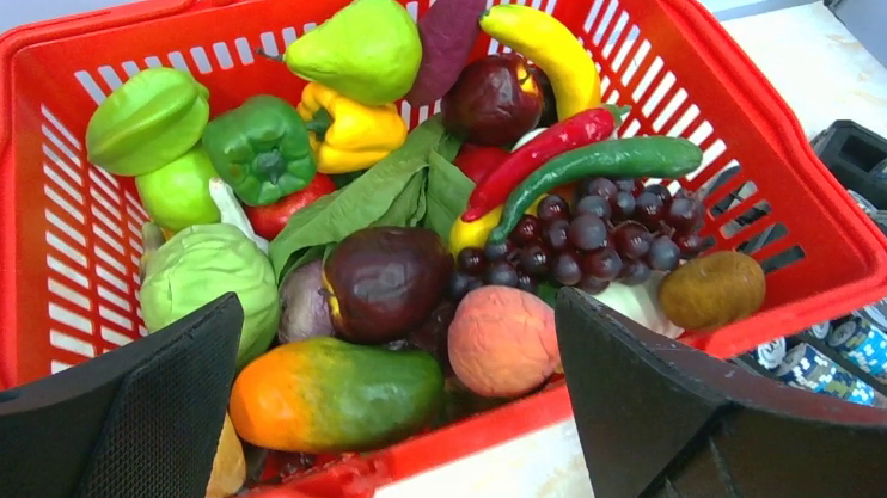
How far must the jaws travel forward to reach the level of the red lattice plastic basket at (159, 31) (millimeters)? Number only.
241
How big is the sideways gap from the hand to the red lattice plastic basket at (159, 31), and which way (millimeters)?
left 161
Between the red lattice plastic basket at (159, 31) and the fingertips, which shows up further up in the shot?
the red lattice plastic basket at (159, 31)
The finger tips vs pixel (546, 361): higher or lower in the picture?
higher
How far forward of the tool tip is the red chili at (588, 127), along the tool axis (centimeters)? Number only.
20.8
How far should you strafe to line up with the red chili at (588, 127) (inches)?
right 5.1
